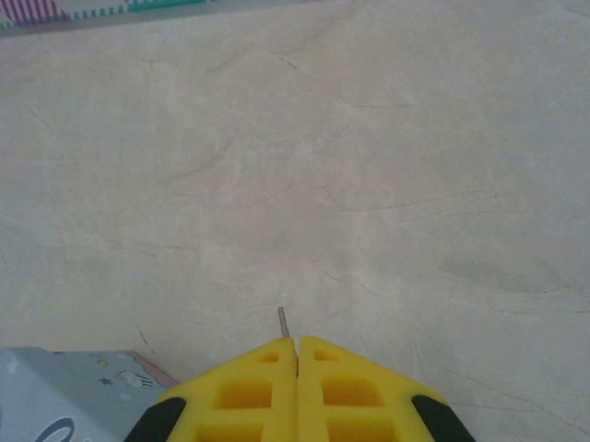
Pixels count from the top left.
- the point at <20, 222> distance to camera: 288 millimeters
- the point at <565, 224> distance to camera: 170 millimeters
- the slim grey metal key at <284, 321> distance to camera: 196 millimeters
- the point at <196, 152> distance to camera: 254 millimeters
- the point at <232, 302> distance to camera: 210 millimeters
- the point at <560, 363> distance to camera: 154 millimeters
